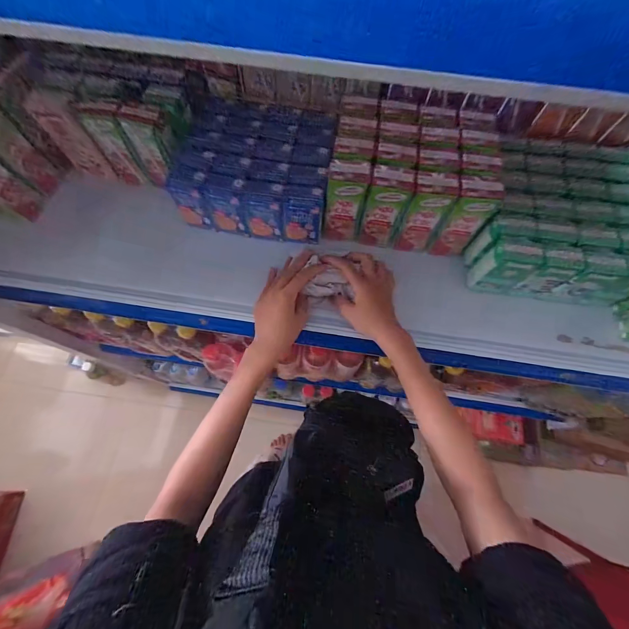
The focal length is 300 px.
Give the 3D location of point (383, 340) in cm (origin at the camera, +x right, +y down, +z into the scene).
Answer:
(8.7, 3.3, 38.1)

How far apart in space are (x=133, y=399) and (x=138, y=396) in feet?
0.124

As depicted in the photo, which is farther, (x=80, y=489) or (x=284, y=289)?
(x=80, y=489)

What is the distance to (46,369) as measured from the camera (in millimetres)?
1671

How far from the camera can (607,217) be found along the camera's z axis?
1.218 feet

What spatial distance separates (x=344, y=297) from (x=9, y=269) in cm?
56.1

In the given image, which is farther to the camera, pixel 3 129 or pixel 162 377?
pixel 162 377

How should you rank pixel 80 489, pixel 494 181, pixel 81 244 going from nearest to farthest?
pixel 494 181 → pixel 81 244 → pixel 80 489

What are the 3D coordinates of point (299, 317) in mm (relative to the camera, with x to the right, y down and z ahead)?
(-20, 4, 389)

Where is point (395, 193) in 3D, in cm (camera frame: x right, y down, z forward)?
(9.8, -14.7, 36.5)

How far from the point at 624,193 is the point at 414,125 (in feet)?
0.941

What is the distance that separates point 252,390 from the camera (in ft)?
1.199

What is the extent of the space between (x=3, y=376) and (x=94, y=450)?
2.356 ft

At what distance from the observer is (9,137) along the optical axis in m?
0.404

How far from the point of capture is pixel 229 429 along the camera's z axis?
352 mm

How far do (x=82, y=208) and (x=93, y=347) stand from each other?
42.5cm

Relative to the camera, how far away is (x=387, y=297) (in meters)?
0.406

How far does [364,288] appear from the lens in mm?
404

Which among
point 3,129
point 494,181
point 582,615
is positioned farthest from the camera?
point 3,129

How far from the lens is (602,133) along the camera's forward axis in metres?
0.429

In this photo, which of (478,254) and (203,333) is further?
(203,333)

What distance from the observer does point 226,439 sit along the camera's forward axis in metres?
0.350

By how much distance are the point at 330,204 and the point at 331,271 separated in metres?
0.090
